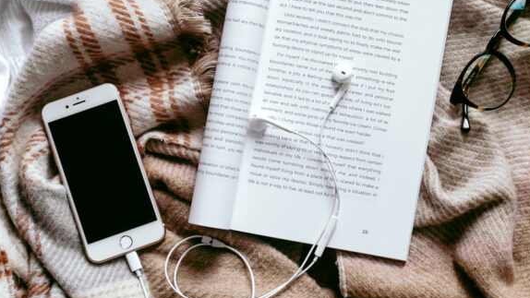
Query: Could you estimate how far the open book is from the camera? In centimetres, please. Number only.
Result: 78.8
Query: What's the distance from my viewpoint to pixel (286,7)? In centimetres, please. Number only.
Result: 79.3
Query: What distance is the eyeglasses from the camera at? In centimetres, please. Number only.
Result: 79.9
